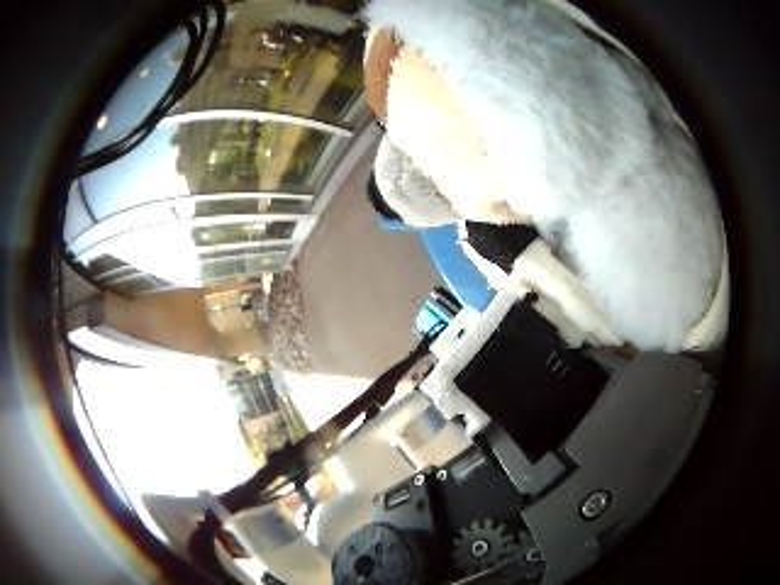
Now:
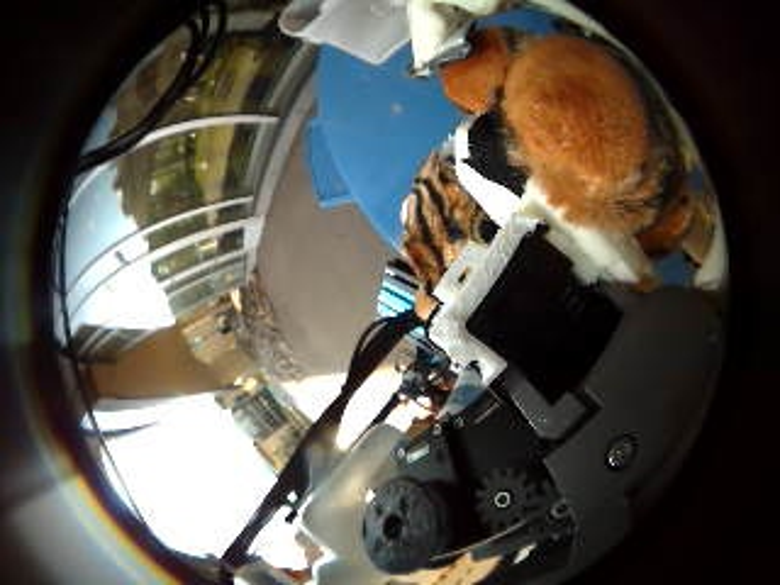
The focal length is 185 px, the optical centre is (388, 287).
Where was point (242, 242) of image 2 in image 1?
[290, 233]
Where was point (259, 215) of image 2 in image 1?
[314, 214]
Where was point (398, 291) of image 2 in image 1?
[438, 312]
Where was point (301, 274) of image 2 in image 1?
[339, 277]
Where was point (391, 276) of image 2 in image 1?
[433, 299]
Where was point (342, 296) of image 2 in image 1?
[373, 307]
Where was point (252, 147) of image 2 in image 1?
[322, 151]
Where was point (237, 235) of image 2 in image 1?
[287, 226]
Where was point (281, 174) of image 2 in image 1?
[344, 184]
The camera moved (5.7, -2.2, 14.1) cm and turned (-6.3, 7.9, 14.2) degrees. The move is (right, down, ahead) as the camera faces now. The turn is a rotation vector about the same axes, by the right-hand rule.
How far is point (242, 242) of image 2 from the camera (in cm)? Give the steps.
Same point in image 1: (290, 233)
Lens distortion: too large to triangulate
Depth ≈ 248.3 cm
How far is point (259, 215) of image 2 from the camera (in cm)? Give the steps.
Same point in image 1: (314, 214)
Lens distortion: too large to triangulate
Depth ≈ 209.3 cm
